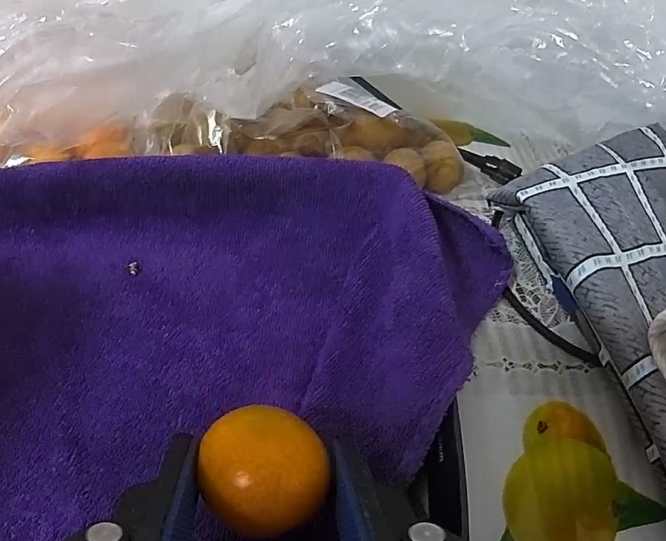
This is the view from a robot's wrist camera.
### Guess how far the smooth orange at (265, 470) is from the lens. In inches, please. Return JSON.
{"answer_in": 4}

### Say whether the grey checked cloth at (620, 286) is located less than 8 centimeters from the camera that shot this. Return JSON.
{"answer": false}

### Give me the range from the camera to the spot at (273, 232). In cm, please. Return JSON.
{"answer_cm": 19}

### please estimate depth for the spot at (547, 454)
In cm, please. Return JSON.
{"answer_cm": 14}

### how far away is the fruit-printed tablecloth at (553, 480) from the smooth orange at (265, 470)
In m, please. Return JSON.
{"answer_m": 0.10}

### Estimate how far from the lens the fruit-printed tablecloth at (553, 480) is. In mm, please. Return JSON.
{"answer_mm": 133}

